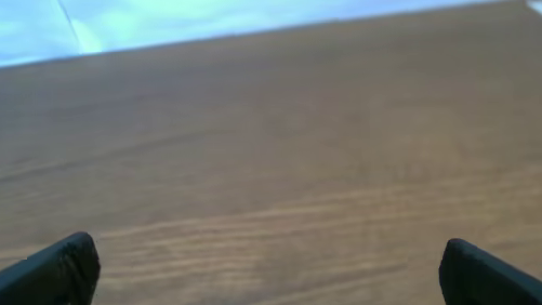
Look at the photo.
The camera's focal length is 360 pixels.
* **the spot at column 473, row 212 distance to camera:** 28.7 cm
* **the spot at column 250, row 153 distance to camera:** 36.3 cm
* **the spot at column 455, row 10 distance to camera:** 59.9 cm
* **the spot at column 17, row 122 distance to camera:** 44.2 cm
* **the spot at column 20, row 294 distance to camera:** 7.0 cm
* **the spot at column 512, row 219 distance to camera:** 28.0 cm
